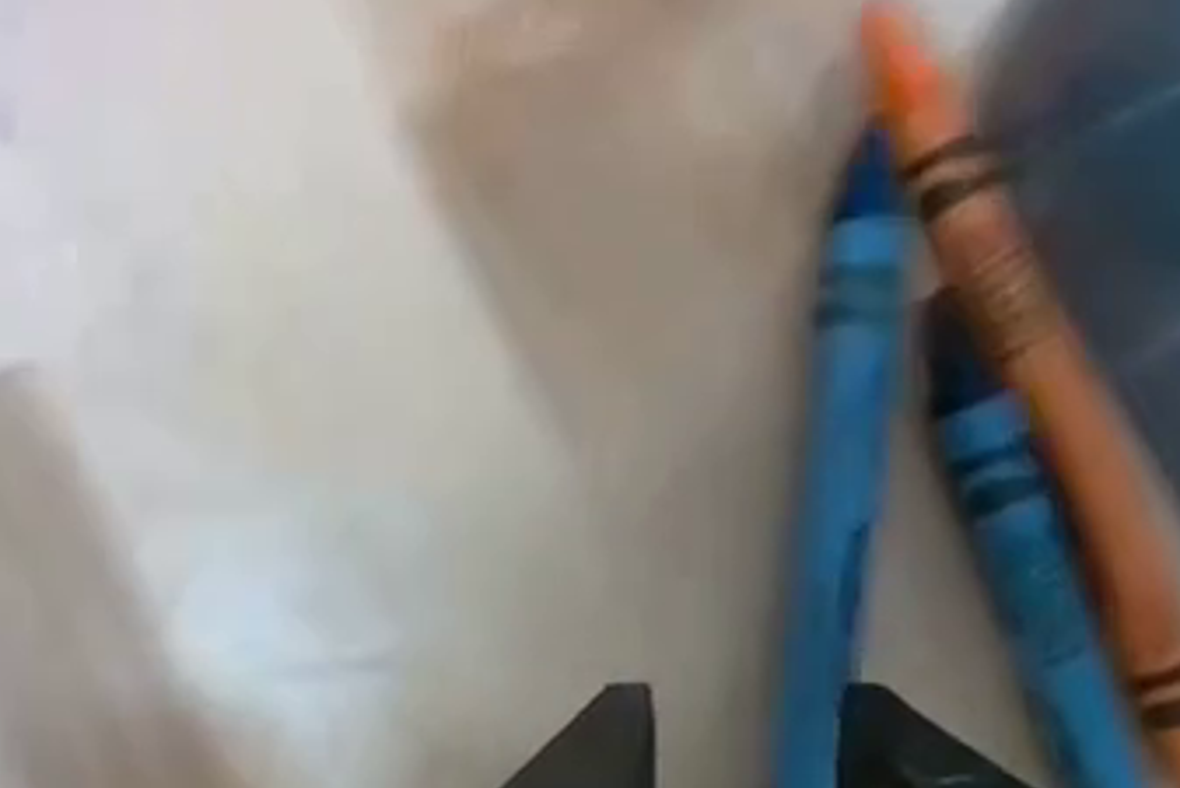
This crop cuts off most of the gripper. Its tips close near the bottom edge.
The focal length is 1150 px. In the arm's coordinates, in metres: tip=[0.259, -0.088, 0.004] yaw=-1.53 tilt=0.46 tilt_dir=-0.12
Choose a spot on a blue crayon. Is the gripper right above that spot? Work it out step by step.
Blue crayon: at (870, 236)
Going straight down, the gripper lands at: (747, 739)
Offset right in the picture ≈ 0.013 m
Offset up in the picture ≈ 0.054 m
Picture right, in the arm's axes = (cos(yaw), sin(yaw)) = (cos(-1.53), sin(-1.53)) = (0.041, -0.999)
Picture up, in the arm's axes = (-sin(yaw), cos(yaw)) = (0.999, 0.041)
Move = offset right × picture right + offset up × picture up = 0.013 × (0.041, -0.999) + 0.054 × (0.999, 0.041) = (0.054, -0.011) m
Target = tip + move = (0.259, -0.088) + (0.054, -0.011) = (0.313, -0.099) m
Length of the move = √(0.054² + (-0.011)²) = 0.055 m
Lined up (within 0.02 m)? 0.055 ≥ 0.02, so no
